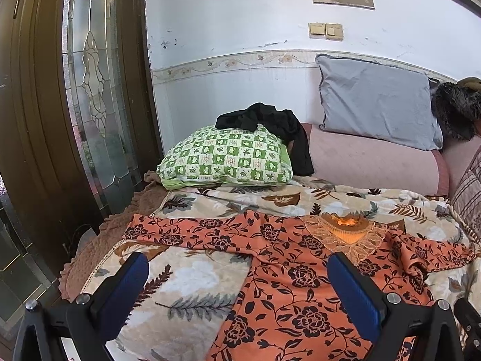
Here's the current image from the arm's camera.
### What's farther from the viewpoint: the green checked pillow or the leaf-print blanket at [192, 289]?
green checked pillow

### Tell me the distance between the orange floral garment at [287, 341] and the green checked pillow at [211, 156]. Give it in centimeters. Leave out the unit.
63.8

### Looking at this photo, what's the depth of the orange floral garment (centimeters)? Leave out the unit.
30.5

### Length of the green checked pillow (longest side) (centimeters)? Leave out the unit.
50.7

